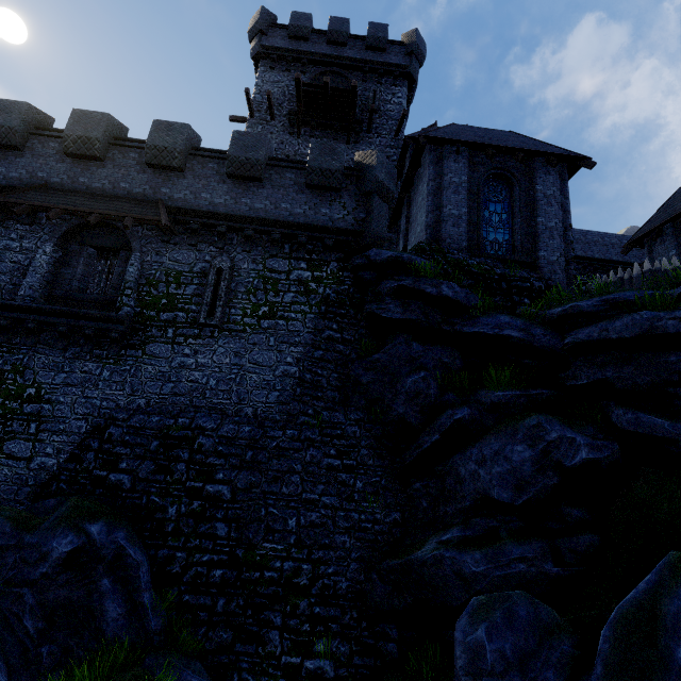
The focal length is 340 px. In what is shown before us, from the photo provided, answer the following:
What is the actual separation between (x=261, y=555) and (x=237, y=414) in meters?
4.17

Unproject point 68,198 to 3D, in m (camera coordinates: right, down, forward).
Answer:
(-9.59, -5.01, 12.02)

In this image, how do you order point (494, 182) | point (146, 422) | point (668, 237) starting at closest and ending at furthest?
point (146, 422)
point (494, 182)
point (668, 237)

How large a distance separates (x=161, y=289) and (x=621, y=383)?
551 inches

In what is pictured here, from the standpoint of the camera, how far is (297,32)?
21.9 m

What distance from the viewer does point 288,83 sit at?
21875 millimetres

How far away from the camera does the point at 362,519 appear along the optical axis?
32.7 feet

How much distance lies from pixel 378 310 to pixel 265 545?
25.8ft

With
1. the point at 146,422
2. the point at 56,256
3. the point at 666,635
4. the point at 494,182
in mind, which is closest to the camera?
the point at 666,635

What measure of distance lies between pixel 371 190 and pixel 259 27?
1812cm

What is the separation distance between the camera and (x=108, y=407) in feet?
36.4

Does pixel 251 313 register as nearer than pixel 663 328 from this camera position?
No

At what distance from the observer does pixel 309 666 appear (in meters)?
8.62

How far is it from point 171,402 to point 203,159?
9.27 m

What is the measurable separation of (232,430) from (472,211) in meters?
12.2

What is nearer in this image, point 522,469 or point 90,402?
point 522,469

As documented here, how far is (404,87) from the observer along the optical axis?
22438mm

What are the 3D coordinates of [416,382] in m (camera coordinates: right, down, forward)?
(2.31, 1.28, 10.36)

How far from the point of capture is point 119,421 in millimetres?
10875

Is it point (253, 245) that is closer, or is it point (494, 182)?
point (253, 245)

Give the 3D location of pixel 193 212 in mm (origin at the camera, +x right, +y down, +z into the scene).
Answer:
(-5451, -4742, 12594)

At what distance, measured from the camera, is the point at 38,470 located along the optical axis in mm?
10523

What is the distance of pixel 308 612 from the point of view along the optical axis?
9055mm
